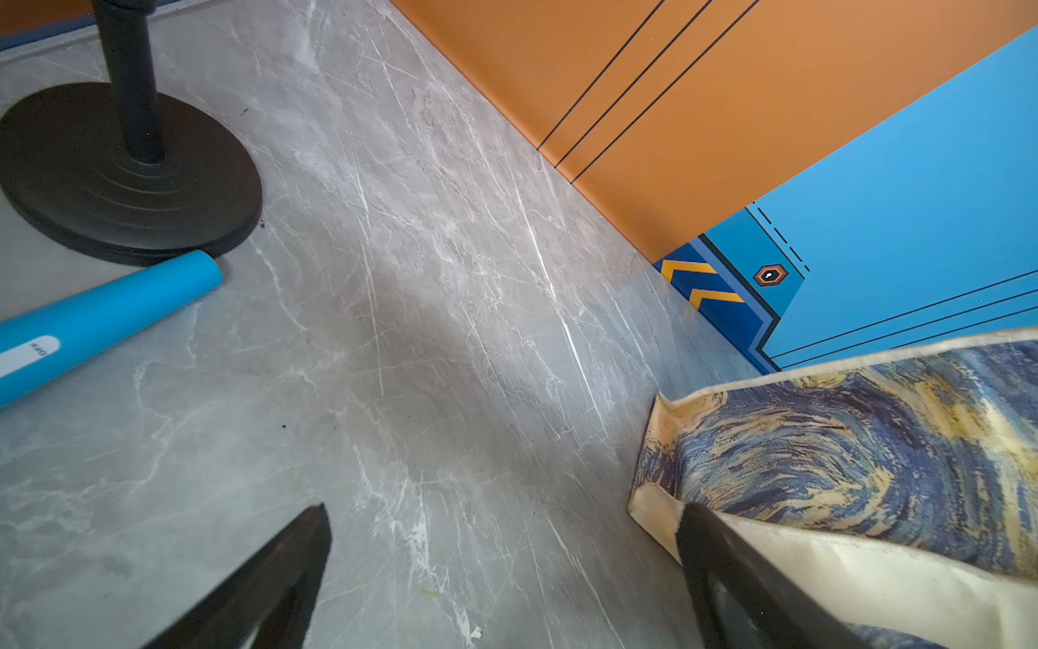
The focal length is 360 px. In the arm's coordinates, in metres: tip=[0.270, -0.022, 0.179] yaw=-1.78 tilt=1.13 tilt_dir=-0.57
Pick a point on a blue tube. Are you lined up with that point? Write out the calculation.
Blue tube: at (107, 320)
Spot straight below the gripper: (335, 539)
Gap right in the picture ≈ -0.128 m
Gap up in the picture ≈ 0.083 m
Picture right, in the arm's axes = (cos(yaw), sin(yaw)) = (cos(-1.78), sin(-1.78)) = (-0.208, -0.978)
Picture up, in the arm's axes = (-sin(yaw), cos(yaw)) = (0.978, -0.208)
Move = gap right × picture right + gap up × picture up = -0.128 × (-0.208, -0.978) + 0.083 × (0.978, -0.208) = (0.108, 0.108) m
New position = tip + move = (0.270, -0.022) + (0.108, 0.108) = (0.378, 0.086) m
Length of the move = √(0.108² + 0.108²) = 0.153 m
Lined up (within 0.02 m)? 0.153 ≥ 0.02, so no
